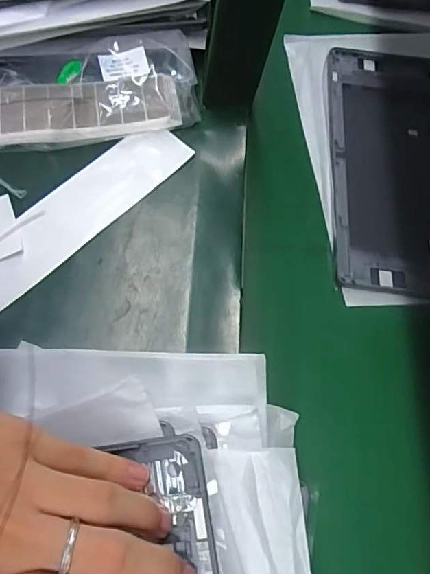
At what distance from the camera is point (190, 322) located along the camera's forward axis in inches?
13.15

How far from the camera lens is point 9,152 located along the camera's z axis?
35.9cm

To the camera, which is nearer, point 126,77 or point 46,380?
point 46,380

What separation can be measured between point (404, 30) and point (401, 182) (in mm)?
183

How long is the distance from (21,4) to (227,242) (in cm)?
24.0

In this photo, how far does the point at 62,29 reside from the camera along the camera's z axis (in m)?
0.334

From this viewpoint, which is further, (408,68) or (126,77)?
(408,68)

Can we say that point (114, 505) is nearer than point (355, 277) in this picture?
Yes

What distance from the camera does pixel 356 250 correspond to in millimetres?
373

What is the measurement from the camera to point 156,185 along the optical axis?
36.7 cm

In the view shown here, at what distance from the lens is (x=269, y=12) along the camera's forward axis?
322 millimetres

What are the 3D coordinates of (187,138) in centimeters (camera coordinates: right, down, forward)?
(-2.4, -12.7, 38.1)

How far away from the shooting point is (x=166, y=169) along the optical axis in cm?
36.9

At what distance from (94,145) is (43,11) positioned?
4.23 inches

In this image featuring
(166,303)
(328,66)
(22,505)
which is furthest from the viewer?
(328,66)

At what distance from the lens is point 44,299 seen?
1.076 ft

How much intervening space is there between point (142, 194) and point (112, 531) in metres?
0.237

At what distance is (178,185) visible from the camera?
0.368 m

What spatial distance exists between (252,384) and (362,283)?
0.124m

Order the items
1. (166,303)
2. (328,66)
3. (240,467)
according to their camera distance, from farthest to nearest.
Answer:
1. (328,66)
2. (166,303)
3. (240,467)

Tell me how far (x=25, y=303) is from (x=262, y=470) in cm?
19.4

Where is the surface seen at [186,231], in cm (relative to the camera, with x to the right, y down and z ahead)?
(-2.3, -4.4, 35.8)

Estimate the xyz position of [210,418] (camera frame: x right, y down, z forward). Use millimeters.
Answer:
(-4, 79, 291)
